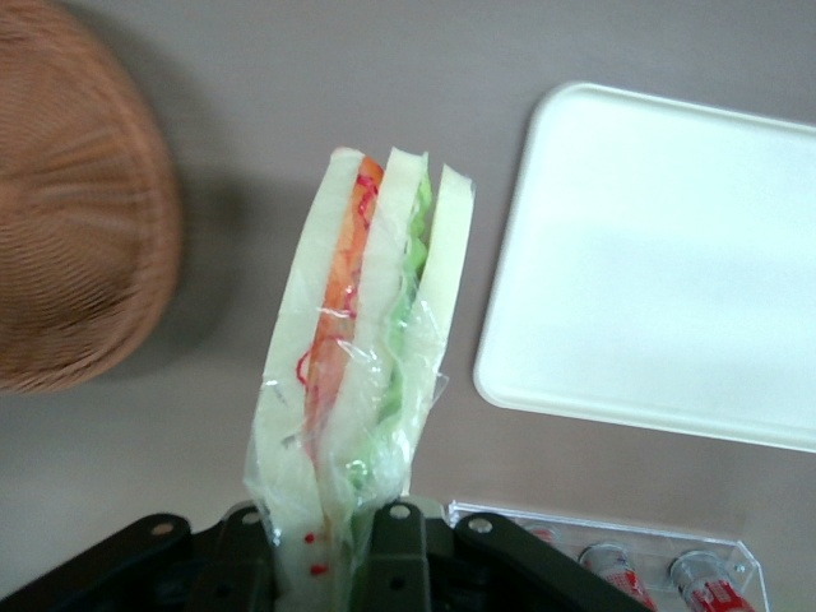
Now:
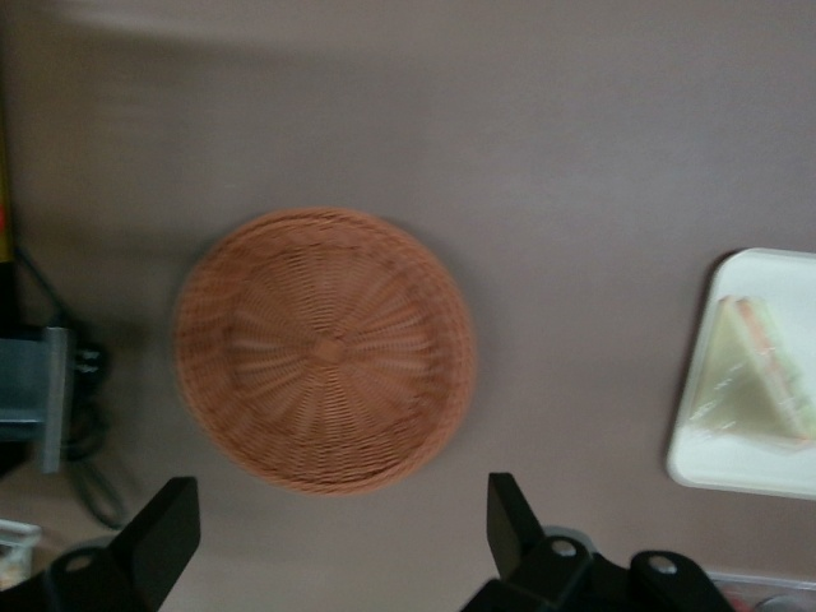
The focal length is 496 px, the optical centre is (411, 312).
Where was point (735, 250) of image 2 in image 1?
[564, 84]
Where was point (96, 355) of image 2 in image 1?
out of view
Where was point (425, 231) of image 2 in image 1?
[125, 24]
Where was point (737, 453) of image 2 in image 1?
[561, 368]
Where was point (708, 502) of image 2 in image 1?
[525, 429]
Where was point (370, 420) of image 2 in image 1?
[75, 296]
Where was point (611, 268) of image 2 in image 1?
[393, 100]
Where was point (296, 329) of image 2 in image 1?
out of view
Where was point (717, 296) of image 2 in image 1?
[537, 150]
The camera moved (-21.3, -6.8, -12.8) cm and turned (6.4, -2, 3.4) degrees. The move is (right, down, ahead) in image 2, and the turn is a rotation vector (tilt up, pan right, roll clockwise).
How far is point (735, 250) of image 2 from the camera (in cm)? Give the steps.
In image 1: (564, 84)
Lens distortion: small
With the camera's turn undone = (564, 84) rotated by (-6.4, 2, -3.4) degrees = (564, 137)
Disparity in x = 564 − 735 = -171 px
Pixels from centre = 564 − 411 = 153 px
Depth = (focal length × move right − pixels from centre × move ahead) / disparity = (496 × (-21.3) − 153 × (-12.8)) / (-171) = (-10564.8 − (-1958.4)) / (-171) = -8606.4 / (-171) = 50.3 cm
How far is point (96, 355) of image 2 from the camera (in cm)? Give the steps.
In image 1: out of view, so can't triangulate
Depth ≈ 51.9 cm
